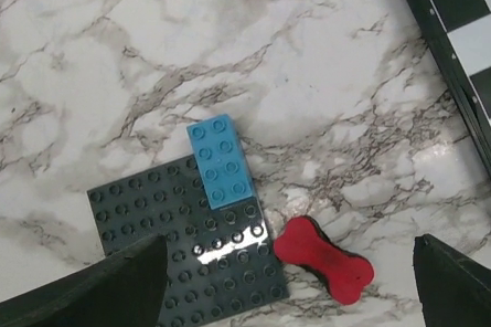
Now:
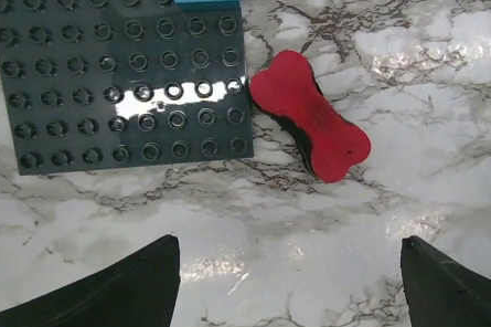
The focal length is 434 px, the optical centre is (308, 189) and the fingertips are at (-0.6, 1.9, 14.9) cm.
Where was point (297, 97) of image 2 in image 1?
[309, 248]
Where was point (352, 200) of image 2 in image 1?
[375, 312]
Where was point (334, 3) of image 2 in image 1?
[321, 173]
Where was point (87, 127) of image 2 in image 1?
[171, 303]
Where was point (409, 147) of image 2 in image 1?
[408, 260]
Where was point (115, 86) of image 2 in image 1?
[184, 271]
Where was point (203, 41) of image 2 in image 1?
[236, 225]
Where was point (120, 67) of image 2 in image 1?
[186, 257]
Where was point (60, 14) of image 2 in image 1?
[144, 233]
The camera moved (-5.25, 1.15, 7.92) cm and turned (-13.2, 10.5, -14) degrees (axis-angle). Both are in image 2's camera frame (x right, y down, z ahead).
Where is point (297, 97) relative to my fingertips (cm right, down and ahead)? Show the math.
Same point in image 1: (309, 248)
Lens distortion: small
With the camera's turn undone = (309, 248) rotated by (13.2, -10.5, 14) degrees = (227, 137)
Disparity in x = 227 - 297 = -70 px
Pixels from centre = 227 - 308 = -81 px
Depth = (focal length * move right - pixels from centre * move ahead) / disparity = (434 * (-5.25) - (-81) * 7.92) / (-70) = (-2278.5 - (-641.52)) / (-70) = -1636.98 / (-70) = 23.4 cm
Right of the camera = (x - centre x) * depth / focal length = (297 - 308) * 23.4 / 434 = -0.6 cm
Down from the camera = (y - centre y) * depth / focal length = (97 - 189) * 23.4 / 434 = -5.0 cm
Offset = (right, down, depth) - fingertips = (-0.6, -5.0, 23.4) - (-0.6, 1.9, 14.9) = (0.0, -6.9, 8.5) cm
Between the fingers? no
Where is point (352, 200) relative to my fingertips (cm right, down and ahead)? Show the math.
Same point in image 1: (375, 312)
Lens distortion: small
With the camera's turn undone = (375, 312) rotated by (13.2, -10.5, 14) degrees = (276, 212)
Disparity in x = 276 - 352 = -76 px
Pixels from centre = 276 - 308 = -32 px
Depth = (focal length * move right - pixels from centre * move ahead) / disparity = (434 * (-5.25) - (-32) * 7.92) / (-76) = (-2278.5 - (-253.44)) / (-76) = -2025.06 / (-76) = 26.6 cm
Right of the camera = (x - centre x) * depth / focal length = (352 - 308) * 26.6 / 434 = 2.7 cm
Down from the camera = (y - centre y) * depth / focal length = (200 - 189) * 26.6 / 434 = 0.7 cm
Offset = (right, down, depth) - fingertips = (2.7, 0.7, 26.6) - (-0.6, 1.9, 14.9) = (3.3, -1.2, 11.7) cm
Between the fingers? no
